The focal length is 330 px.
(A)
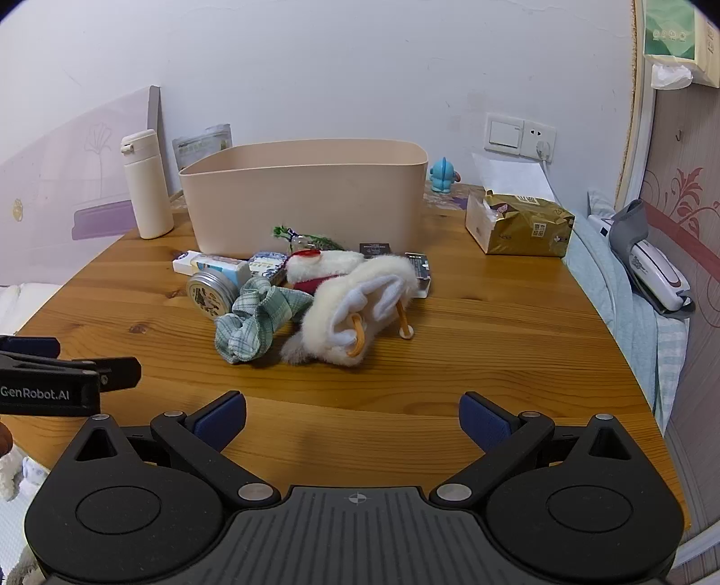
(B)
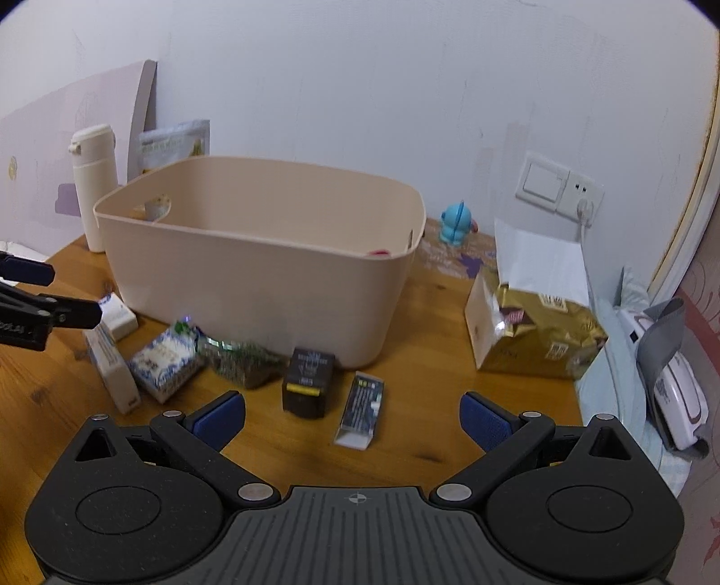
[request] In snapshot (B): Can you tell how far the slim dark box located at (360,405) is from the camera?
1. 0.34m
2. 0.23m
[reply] 2. 0.23m
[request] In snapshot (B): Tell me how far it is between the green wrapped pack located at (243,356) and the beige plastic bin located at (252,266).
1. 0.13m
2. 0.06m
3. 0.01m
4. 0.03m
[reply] 2. 0.06m
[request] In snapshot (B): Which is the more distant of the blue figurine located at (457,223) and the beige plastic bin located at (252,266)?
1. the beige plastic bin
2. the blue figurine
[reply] 2. the blue figurine
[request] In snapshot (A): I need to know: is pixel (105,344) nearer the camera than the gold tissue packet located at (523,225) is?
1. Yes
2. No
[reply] 1. Yes
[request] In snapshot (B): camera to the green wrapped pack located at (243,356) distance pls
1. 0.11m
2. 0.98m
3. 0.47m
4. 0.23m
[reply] 4. 0.23m
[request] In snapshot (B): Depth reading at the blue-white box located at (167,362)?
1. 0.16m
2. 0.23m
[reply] 2. 0.23m
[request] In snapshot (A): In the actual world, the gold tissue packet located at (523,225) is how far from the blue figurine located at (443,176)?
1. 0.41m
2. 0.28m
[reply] 2. 0.28m
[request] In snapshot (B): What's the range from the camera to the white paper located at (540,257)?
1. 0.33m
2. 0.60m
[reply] 1. 0.33m
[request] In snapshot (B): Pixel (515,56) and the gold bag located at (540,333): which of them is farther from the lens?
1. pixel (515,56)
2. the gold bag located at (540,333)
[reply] 1. pixel (515,56)
